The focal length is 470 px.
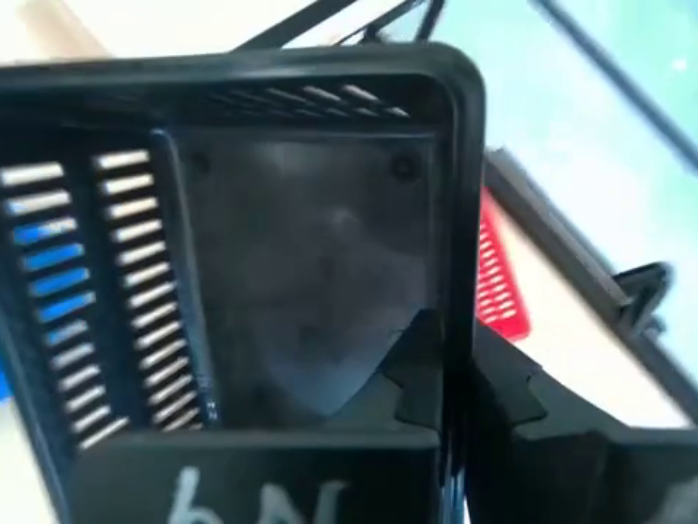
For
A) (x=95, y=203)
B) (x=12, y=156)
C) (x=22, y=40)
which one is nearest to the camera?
(x=12, y=156)

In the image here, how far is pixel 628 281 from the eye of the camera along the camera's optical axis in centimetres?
41.3

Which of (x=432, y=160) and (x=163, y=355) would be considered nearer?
(x=432, y=160)

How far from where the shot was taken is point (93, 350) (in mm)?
138

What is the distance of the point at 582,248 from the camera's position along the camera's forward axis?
16.47 inches

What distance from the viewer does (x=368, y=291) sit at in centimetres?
14.4

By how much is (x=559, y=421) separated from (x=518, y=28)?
1620 mm

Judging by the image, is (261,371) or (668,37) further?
(668,37)

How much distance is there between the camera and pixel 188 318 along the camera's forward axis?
16.6cm

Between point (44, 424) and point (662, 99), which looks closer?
point (44, 424)

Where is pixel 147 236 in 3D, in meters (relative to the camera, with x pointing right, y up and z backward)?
(-0.063, 0.008, -0.152)

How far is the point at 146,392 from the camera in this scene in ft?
0.506

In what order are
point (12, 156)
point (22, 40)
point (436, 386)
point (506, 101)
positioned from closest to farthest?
point (436, 386) < point (12, 156) < point (22, 40) < point (506, 101)

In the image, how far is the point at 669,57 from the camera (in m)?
1.480

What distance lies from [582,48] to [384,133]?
1.617 m

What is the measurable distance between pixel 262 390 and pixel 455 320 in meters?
0.110

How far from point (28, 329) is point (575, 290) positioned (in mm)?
411

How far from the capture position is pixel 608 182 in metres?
1.328

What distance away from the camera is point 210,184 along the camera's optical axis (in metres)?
0.150

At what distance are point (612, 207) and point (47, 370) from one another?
1467 mm

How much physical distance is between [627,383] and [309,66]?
0.438m

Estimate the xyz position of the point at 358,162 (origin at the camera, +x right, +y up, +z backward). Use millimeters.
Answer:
(3, 28, -133)

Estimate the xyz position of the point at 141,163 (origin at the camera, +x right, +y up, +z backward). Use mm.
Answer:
(-64, 30, -149)
